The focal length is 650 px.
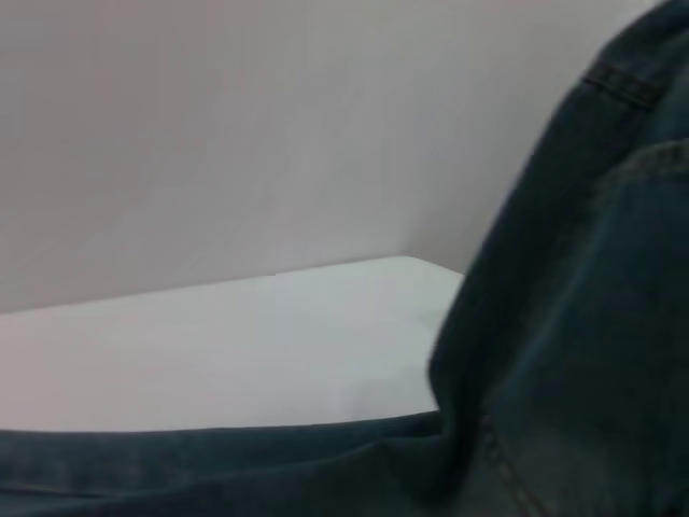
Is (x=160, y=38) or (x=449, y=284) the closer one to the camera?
(x=160, y=38)

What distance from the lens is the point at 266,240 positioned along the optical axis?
0.517 m

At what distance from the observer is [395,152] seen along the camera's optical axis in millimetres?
596

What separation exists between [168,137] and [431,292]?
0.943ft

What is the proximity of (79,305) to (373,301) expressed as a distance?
23.0 centimetres

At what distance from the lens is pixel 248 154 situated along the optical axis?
1.528ft

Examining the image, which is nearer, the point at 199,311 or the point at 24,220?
the point at 24,220

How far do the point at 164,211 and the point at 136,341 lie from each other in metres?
0.095

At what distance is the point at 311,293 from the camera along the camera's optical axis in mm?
526

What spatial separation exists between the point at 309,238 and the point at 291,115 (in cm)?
11.5

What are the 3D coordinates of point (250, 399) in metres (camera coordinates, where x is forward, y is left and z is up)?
(0.342, 0.045, -0.072)

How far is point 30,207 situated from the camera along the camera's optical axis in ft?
1.193

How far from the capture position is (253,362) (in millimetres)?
385

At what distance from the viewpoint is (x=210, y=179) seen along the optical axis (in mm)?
449

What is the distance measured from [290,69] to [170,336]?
0.204 meters

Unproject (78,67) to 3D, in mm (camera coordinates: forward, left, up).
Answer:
(352, 138, 103)

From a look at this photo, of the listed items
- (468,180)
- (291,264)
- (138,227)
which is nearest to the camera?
(138,227)

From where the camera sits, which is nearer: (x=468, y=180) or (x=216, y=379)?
(x=216, y=379)

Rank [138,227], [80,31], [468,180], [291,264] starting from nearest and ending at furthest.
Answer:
1. [80,31]
2. [138,227]
3. [291,264]
4. [468,180]

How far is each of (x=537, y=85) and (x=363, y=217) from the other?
0.296 meters

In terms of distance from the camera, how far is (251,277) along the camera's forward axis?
52.4cm

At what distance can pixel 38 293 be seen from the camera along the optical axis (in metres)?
0.389

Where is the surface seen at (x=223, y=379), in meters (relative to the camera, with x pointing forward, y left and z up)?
(0.356, 0.062, -0.064)
